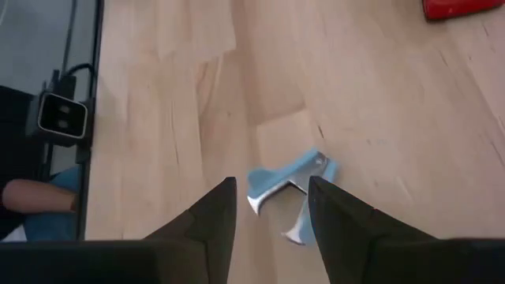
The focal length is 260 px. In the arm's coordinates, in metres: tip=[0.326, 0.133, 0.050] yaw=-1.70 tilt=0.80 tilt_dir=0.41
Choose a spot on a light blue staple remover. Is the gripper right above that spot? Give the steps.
Light blue staple remover: at (269, 181)
Going straight down, the gripper lands at: (313, 199)
Error right in the picture ≈ -0.020 m
Error up in the picture ≈ 0.008 m
Picture right, in the arm's axes = (cos(yaw), sin(yaw)) = (cos(-1.70), sin(-1.70)) = (-0.129, -0.992)
Picture up, in the arm's axes = (-sin(yaw), cos(yaw)) = (0.992, -0.129)
Move = error right × picture right + error up × picture up = -0.020 × (-0.129, -0.992) + 0.008 × (0.992, -0.129) = (0.011, 0.019) m
Goal = tip + move = (0.326, 0.133) + (0.011, 0.019) = (0.337, 0.152) m
Distance to move = √(0.011² + 0.019²) = 0.022 m
Lined up (within 0.02 m)? 0.022 ≥ 0.02, so no
